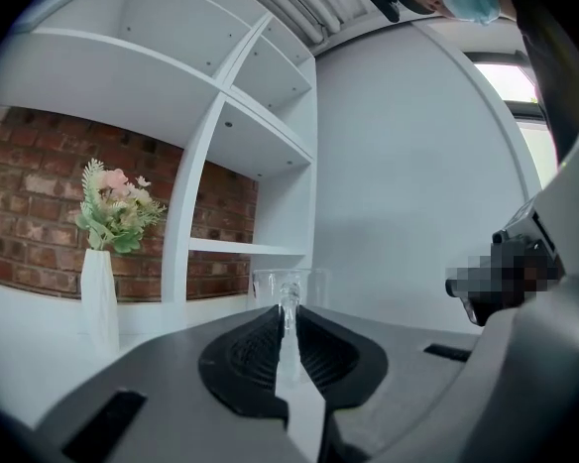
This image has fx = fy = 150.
**Question:** Which is the more distant of the shelf board at (234, 245) and pixel (329, 318)?
**Answer:** The shelf board at (234, 245).

**Question:** is pixel (178, 225) further away than 10 centimetres from cam
Return a boolean.
**Answer:** True

**Question:** What distance separates pixel (232, 183) from the camera? Say it as you would aloud.
**Answer:** Fifty-four centimetres.

**Question:** How far into the scene is pixel (237, 301), counting from the camera? Say it as you would aloud.
**Answer:** Forty-six centimetres.

**Question:** Work out how far the shelf board at (234, 245) is from pixel (237, 301). Say it as you would aloud.
**Answer:** Thirty-four centimetres.

**Question:** how far is it pixel (179, 122) to pixel (329, 318)
Say it as you would aloud.
**Answer:** Forty-three centimetres.

**Question:** Determine the distance from pixel (318, 135) to pixel (336, 294). Say it as you would aloud.
**Answer:** Ninety-one centimetres.

